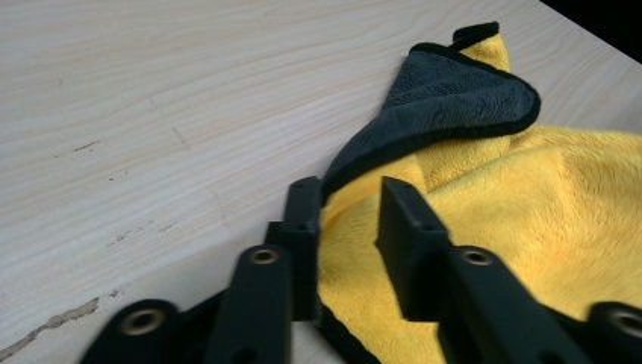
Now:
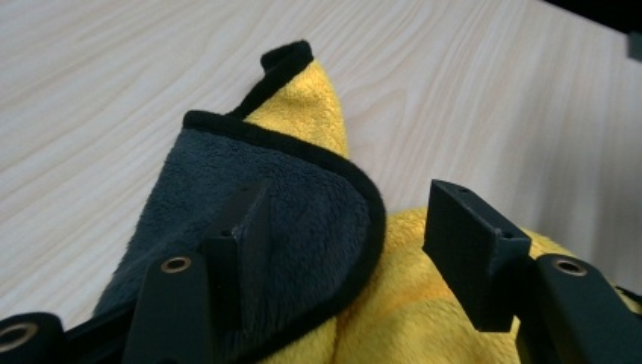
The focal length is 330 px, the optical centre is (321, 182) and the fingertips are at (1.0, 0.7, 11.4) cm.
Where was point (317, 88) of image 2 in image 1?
[498, 48]
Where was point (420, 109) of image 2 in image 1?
[545, 95]
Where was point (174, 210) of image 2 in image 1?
[415, 82]
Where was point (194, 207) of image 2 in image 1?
[427, 82]
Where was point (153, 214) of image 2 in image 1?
[402, 82]
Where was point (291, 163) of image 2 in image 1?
[486, 73]
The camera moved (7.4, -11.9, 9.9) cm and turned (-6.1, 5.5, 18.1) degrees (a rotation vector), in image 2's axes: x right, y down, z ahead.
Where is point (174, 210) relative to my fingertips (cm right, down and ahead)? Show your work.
Match in image 1: (415, 82)
Lens distortion: small
Without the rotation = (415, 82) rotated by (6.1, -5.5, -18.1) degrees = (343, 25)
Parallax in y = 25 - 210 = -185 px
Pixels from centre = 25 - 182 = -157 px
Depth = (focal length * move down - pixels from centre * move ahead) / parallax = (330 * (-11.9) - (-157) * 9.9) / (-185) = (-3927 - (-1554.3)) / (-185) = -2372.7 / (-185) = 12.8 cm
Right of the camera = (x - centre x) * depth / focal length = (174 - 321) * 12.8 / 330 = -5.7 cm
Down from the camera = (y - centre y) * depth / focal length = (210 - 182) * 12.8 / 330 = 1.1 cm
From the fingertips = (right, down, depth) - fingertips = (-5.7, 1.1, 12.8) - (1.0, 0.7, 11.4) = (-6.7, 0.4, 1.4) cm
Between the fingers? no
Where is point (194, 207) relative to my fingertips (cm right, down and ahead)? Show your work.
Match in image 1: (427, 82)
Lens distortion: small
Without the rotation = (427, 82) rotated by (6.1, -5.5, -18.1) degrees = (355, 21)
Parallax in y = 21 - 207 = -186 px
Pixels from centre = 21 - 182 = -161 px
Depth = (focal length * move down - pixels from centre * move ahead) / parallax = (330 * (-11.9) - (-161) * 9.9) / (-186) = (-3927 - (-1593.9)) / (-186) = -2333.1 / (-186) = 12.5 cm
Right of the camera = (x - centre x) * depth / focal length = (194 - 321) * 12.5 / 330 = -4.8 cm
Down from the camera = (y - centre y) * depth / focal length = (207 - 182) * 12.5 / 330 = 0.9 cm
From the fingertips = (right, down, depth) - fingertips = (-4.8, 0.9, 12.5) - (1.0, 0.7, 11.4) = (-5.8, 0.2, 1.1) cm
Between the fingers? no
